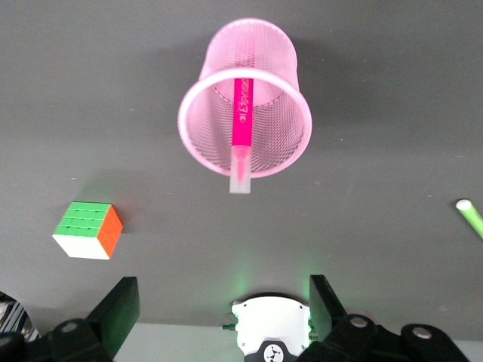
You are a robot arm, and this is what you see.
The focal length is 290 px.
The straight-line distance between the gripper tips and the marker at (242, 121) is 0.120 meters.
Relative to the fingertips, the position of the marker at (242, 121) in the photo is higher.
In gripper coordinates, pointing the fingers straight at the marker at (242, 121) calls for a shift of 0.009 meters to the right and 0.103 meters up.
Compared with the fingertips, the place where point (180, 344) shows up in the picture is lower.
